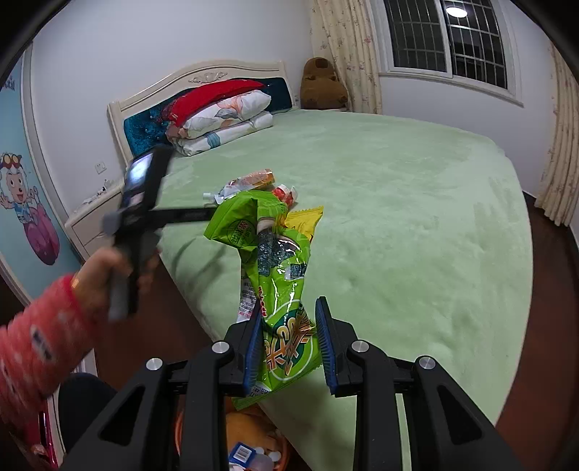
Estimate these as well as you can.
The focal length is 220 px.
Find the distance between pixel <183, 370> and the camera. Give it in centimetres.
6.8 cm or so.

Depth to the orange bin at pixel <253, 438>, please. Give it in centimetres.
It's roughly 37.2 cm from the lens.

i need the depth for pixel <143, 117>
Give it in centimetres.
Approximately 116.4 cm.

